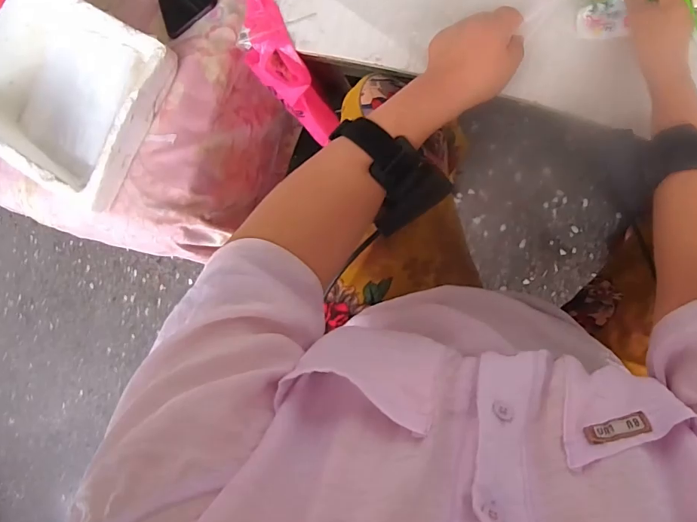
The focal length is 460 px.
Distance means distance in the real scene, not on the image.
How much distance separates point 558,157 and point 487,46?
560 millimetres

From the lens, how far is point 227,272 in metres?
0.281

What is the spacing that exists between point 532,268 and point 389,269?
474mm

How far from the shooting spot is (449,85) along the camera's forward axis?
33.0cm

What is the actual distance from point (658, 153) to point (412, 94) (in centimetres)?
19.8

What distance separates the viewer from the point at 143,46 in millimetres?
479

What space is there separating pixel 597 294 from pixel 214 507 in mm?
423

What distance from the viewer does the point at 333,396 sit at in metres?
0.242

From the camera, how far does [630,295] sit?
40.4 cm

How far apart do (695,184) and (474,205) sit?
0.585 metres

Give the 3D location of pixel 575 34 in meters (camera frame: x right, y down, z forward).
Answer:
(0.200, -0.219, 0.360)

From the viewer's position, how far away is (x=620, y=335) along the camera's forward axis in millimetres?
390

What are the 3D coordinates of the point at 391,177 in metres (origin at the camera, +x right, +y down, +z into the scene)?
(0.030, -0.061, 0.335)

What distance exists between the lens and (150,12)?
531 millimetres

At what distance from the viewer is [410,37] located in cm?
40.6

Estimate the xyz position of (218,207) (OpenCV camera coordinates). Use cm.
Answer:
(-16.5, -6.5, 55.9)

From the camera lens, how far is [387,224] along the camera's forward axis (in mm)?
386
